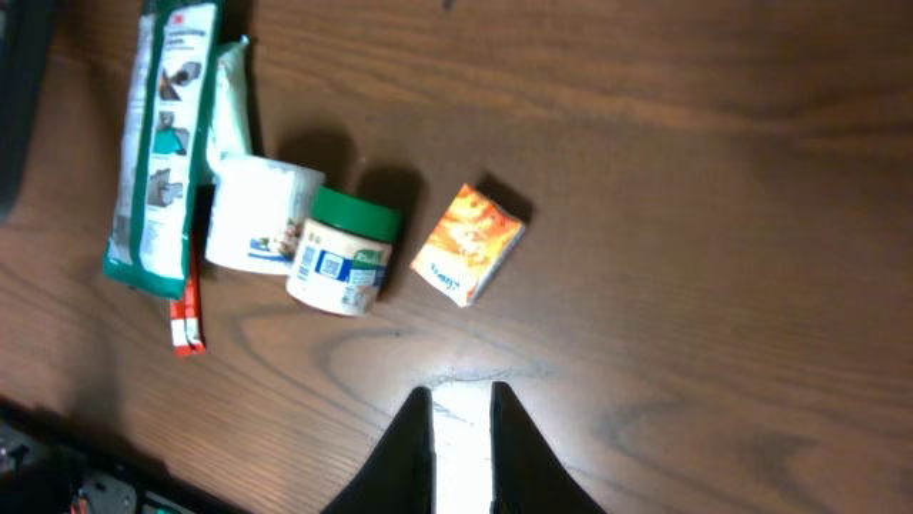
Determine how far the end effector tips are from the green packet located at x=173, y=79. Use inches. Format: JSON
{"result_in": 17.4}
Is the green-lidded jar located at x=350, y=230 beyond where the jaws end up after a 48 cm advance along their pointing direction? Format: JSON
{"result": false}
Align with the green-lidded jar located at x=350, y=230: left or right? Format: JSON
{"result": "left"}
